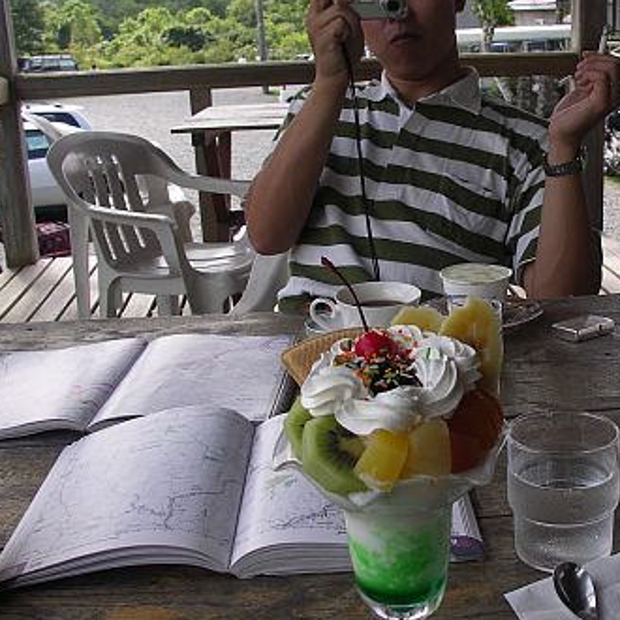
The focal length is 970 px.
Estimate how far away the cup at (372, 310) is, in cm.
97.3
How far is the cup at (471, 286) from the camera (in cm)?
111.6
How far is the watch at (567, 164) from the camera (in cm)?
127.8
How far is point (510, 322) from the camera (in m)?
1.11
